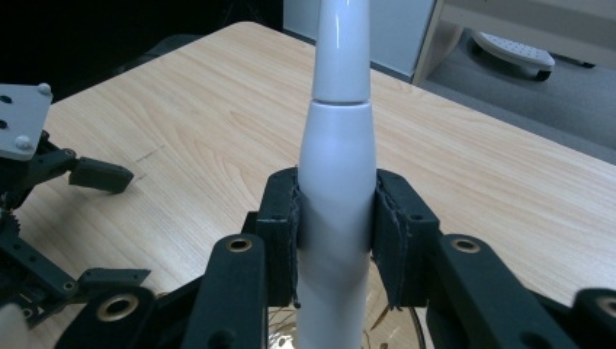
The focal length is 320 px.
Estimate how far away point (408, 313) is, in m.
0.207
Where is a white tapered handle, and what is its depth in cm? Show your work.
Pixel: (337, 167)
Endpoints: (298, 173), (375, 175)
Size in the image = √((375 − 298)² + (175 − 173)²) = 77 px
Real size ≈ 2.3 cm
Distance from the camera = focal length × real size / size in the image = 320 × 2.3 / 77 = 9.6 cm
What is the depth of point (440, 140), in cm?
32.1
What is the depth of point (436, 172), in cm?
29.2
